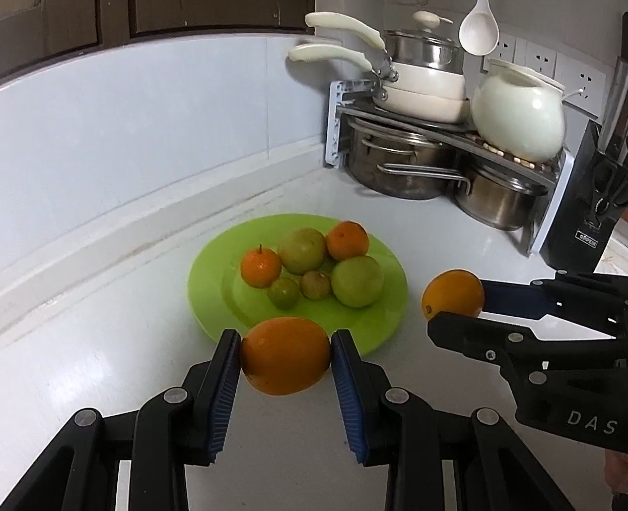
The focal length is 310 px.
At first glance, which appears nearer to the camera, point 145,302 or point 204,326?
point 204,326

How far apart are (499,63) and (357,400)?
1.468 feet

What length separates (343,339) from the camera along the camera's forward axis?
0.364 ft

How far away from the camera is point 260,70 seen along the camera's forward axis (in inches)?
14.99

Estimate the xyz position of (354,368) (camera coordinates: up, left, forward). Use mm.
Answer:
(-36, -13, 94)

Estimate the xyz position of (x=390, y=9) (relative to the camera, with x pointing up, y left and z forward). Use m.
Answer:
(0.462, -0.156, 0.436)

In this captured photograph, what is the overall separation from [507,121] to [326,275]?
31.9 cm

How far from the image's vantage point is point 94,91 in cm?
22.6

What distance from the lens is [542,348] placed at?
0.295ft

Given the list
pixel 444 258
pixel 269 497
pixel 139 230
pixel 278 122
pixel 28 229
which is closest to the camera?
pixel 269 497

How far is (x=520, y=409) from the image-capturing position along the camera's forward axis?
0.078 metres

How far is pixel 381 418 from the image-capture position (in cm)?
7.4

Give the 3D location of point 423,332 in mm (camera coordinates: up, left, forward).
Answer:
(-74, -108, 282)

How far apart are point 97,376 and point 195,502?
0.463 feet

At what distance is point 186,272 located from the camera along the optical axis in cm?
32.5

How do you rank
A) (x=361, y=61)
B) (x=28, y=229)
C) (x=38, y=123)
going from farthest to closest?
(x=361, y=61) > (x=28, y=229) > (x=38, y=123)

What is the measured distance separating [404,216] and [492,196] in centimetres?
15.4

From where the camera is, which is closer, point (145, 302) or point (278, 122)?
point (145, 302)

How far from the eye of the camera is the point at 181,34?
0.313 metres

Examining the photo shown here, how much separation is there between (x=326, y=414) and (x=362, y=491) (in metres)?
0.067

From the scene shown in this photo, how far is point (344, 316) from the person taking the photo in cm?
28.4

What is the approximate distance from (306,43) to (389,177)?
25.9 cm

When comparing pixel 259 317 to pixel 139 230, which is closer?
pixel 259 317
